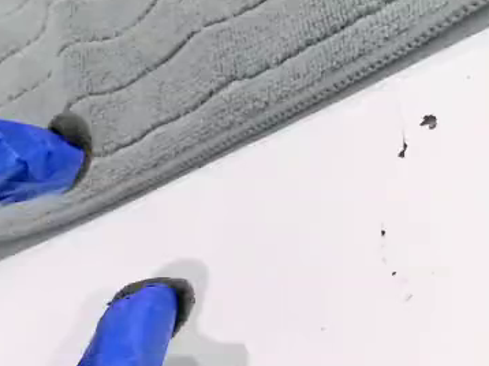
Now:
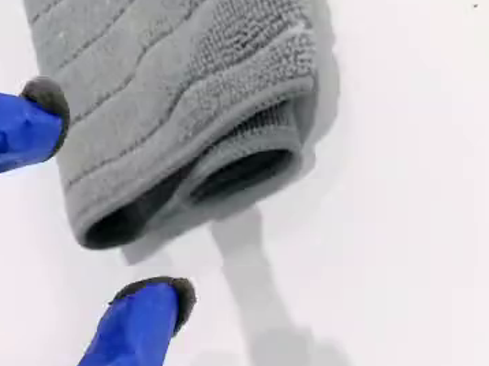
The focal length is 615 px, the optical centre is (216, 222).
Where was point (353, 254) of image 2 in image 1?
[58, 310]
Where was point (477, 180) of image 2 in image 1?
[152, 262]
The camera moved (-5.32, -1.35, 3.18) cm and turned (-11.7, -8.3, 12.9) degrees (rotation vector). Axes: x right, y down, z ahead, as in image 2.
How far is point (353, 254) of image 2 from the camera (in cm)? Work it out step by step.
In image 1: (58, 310)
Lens distortion: small
Corrected for the turn = (58, 310) rotated by (11.7, 8.3, -12.9) degrees = (160, 206)
Parallax in x = 160 − 353 = -193 px
Pixels from centre = 160 − 216 = -56 px
Depth = (focal length × move right − pixels from centre × move ahead) / parallax = (615 × (-5.32) − (-56) × 3.18) / (-193) = (-3271.8 − (-178.08)) / (-193) = -3093.72 / (-193) = 16.0 cm
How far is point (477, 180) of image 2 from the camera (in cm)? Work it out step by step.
In image 1: (152, 262)
Lens distortion: small
Corrected for the turn = (152, 262) rotated by (11.7, 8.3, -12.9) degrees = (237, 140)
Parallax in x = 237 − 477 = -240 px
Pixels from centre = 237 − 216 = 21 px
Depth = (focal length × move right − pixels from centre × move ahead) / parallax = (615 × (-5.32) − 21 × 3.18) / (-240) = (-3271.8 − 66.78) / (-240) = -3338.58 / (-240) = 13.9 cm
